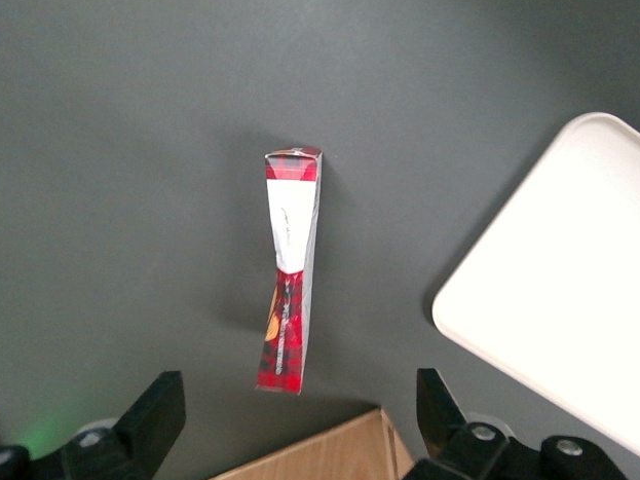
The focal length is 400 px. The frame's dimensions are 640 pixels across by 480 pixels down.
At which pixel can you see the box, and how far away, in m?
(290, 283), 0.320 m

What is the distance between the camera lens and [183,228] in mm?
428

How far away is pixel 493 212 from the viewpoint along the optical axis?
402 millimetres

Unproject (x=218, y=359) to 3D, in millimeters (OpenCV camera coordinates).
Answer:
(-119, 140, 465)

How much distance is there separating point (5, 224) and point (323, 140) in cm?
36.0

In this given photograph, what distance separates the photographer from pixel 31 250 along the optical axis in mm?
446

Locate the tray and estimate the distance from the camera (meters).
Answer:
(569, 292), 0.415 meters

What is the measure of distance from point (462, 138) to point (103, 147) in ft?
1.189

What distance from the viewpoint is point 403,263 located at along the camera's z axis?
0.421 metres

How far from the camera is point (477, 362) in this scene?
1.455 feet

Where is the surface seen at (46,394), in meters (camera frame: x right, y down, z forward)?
(-0.338, 0.191, 0.493)

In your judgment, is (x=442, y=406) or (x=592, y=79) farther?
(x=592, y=79)

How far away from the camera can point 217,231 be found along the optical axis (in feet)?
1.400

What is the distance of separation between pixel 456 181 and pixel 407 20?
0.514 ft

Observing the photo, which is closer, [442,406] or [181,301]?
[442,406]

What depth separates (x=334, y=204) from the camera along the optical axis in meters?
0.410

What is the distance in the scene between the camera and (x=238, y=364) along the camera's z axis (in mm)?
465

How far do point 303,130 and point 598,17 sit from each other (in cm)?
28.3

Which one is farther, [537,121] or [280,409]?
[280,409]
